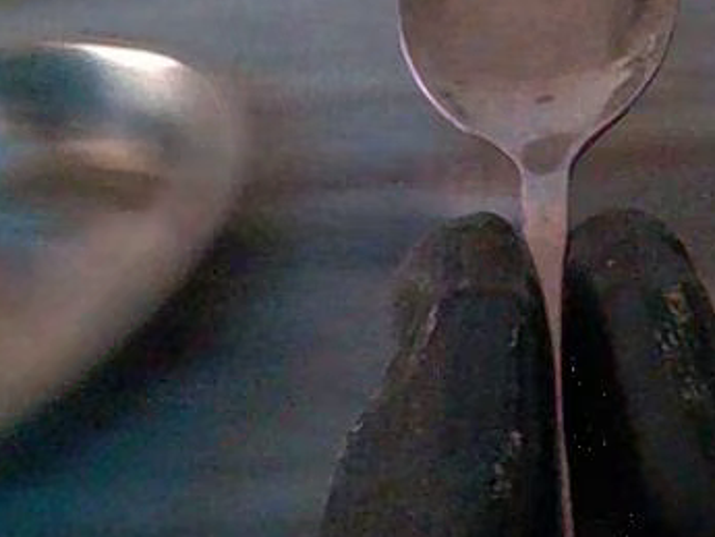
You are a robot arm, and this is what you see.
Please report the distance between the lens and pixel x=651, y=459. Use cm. 6.1
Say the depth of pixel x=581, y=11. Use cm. 11.7
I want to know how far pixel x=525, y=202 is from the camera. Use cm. 11.1
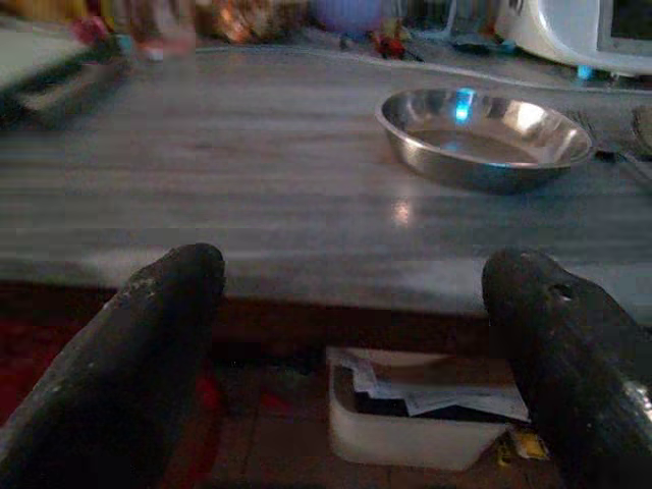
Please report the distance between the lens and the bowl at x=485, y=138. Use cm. 29.4
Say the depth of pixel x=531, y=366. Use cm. 7.6
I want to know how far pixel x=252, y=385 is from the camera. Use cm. 89.3
